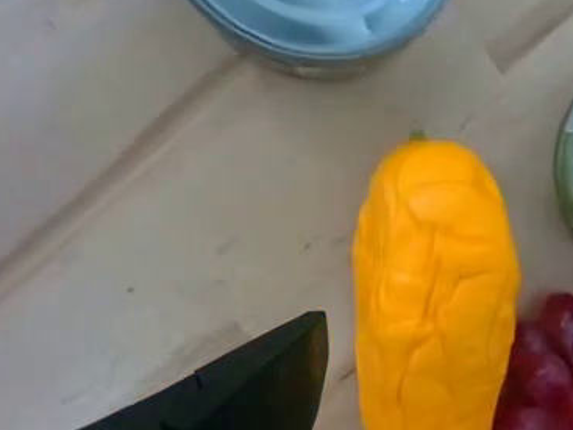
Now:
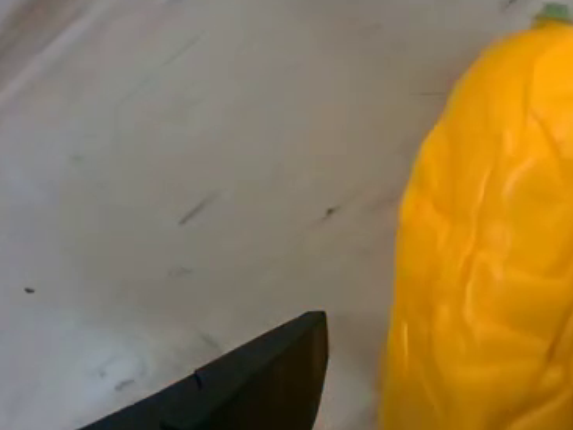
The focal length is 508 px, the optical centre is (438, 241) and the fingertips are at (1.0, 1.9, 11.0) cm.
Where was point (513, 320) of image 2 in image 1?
[402, 300]
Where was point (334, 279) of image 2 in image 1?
[312, 286]
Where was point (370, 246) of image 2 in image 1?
[334, 266]
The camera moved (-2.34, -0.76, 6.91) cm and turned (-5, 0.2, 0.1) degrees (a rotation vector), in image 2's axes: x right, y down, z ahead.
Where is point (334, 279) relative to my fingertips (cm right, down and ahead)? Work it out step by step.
In image 1: (312, 286)
Lens distortion: small
Corrected for the turn = (312, 286) rotated by (5, -0.2, -0.1) degrees = (311, 242)
Disparity in y = 242 - 279 = -37 px
Pixels from centre = 242 - 241 = 1 px
Depth = (focal length * move down - pixels from centre * move ahead) / disparity = (508 * (-0.76) - 1 * 6.91) / (-37) = (-386.08 - 6.91) / (-37) = -392.99 / (-37) = 10.6 cm
Right of the camera = (x - centre x) * depth / focal length = (334 - 438) * 10.6 / 508 = -2.2 cm
Down from the camera = (y - centre y) * depth / focal length = (279 - 241) * 10.6 / 508 = 0.8 cm
Offset = (right, down, depth) - fingertips = (-2.2, 0.8, 10.6) - (1.0, 1.9, 11.0) = (-3.2, -1.1, -0.4) cm
If I closed now, would that point be between the fingertips? maybe
